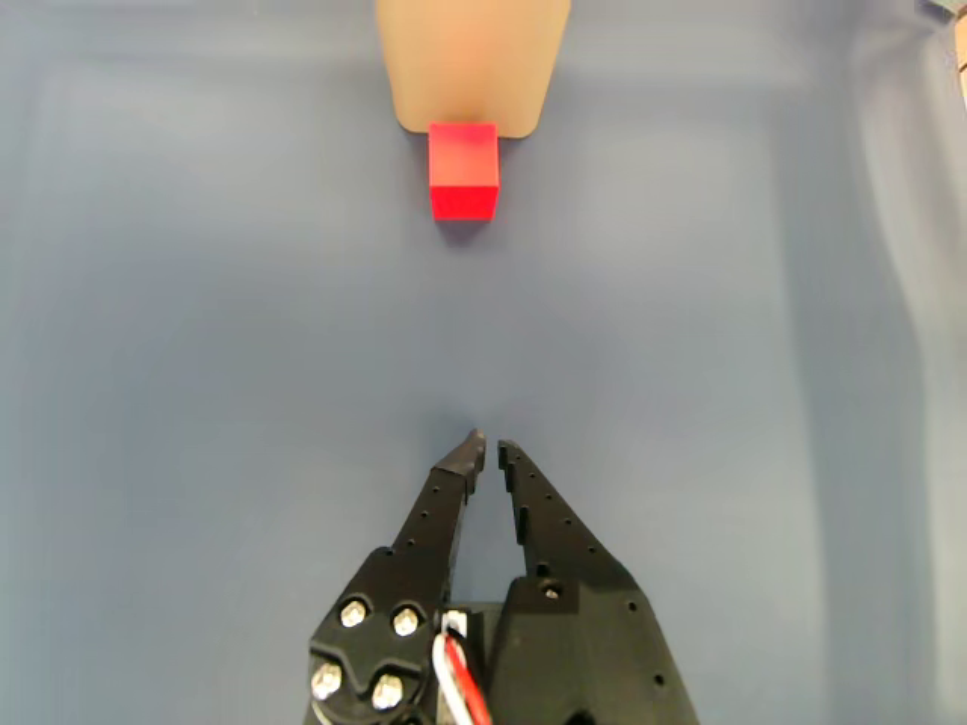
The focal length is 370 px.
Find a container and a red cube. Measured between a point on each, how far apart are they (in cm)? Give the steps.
Container: at (472, 62), depth: about 15.6 cm
Red cube: at (466, 171), depth: about 16.2 cm
Offset in the image plane: about 4.3 cm
Depth offset = 16.2 - 15.6 = 0.6 cm
Distance = sqrt(offset in the image plane^2 + depth offset^2) = sqrt(4.3^2 + 0.6^2) = 4.3 cm
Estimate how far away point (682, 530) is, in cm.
16.4
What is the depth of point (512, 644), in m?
0.070
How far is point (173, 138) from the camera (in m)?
0.186
